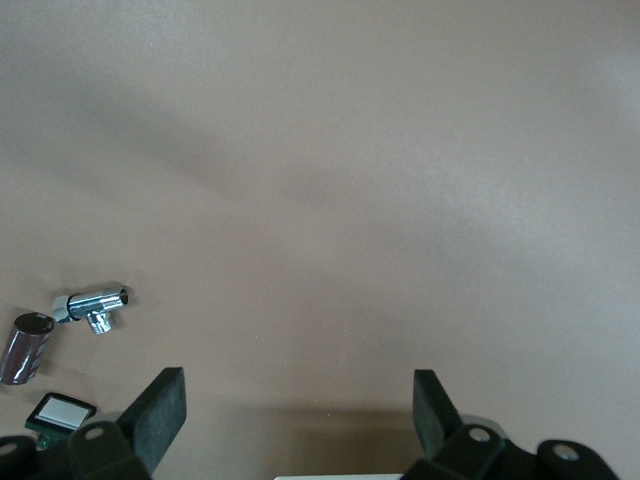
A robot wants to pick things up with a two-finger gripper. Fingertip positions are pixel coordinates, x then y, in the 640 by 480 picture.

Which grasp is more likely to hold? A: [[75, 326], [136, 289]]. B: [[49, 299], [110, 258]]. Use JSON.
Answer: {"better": "A", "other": "slips"}

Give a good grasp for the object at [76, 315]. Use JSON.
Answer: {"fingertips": [[88, 280], [107, 337]]}

